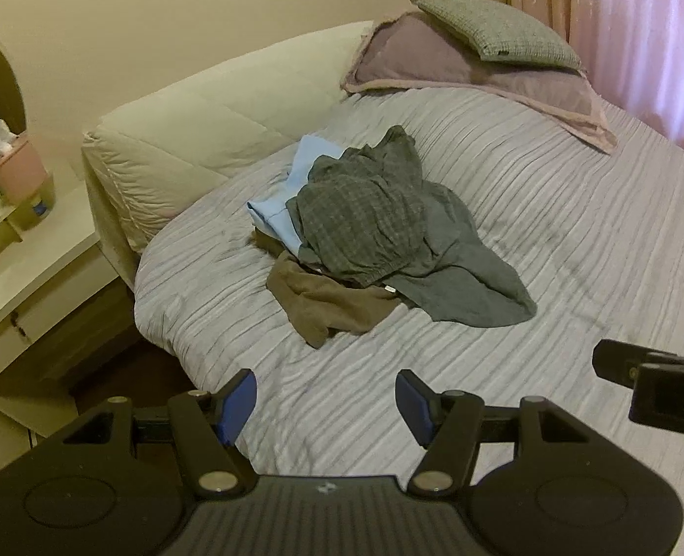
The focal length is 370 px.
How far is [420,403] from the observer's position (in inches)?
3.98

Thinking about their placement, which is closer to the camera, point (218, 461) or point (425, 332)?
point (218, 461)

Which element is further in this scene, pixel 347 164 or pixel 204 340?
pixel 347 164

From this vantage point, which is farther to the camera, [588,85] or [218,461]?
[588,85]

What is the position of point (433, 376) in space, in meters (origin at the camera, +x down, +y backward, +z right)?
(0.125, -0.440, 0.117)

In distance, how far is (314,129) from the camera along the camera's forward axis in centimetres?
93.1

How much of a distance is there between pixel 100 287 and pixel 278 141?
57.6cm

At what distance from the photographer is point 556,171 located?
0.61 metres

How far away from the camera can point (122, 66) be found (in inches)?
26.20

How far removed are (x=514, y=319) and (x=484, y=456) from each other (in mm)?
205

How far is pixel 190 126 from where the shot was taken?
0.76m

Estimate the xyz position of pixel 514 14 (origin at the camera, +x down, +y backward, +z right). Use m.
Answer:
(-0.766, -0.753, 0.509)

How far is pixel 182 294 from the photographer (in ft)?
1.82

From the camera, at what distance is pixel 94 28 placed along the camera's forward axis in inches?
21.95

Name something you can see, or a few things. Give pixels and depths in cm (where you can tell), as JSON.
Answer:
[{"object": "white dresser", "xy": [18, 289], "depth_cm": 54.6}, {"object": "pink tissue box", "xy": [16, 166]}, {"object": "dark checked garment", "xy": [362, 225], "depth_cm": 54.3}, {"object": "pink curtain", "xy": [652, 48]}, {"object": "folded cream quilt", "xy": [195, 136], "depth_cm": 77.5}]

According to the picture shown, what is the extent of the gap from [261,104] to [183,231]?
396 millimetres

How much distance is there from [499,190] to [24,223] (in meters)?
1.11

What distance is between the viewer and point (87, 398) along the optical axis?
1077mm
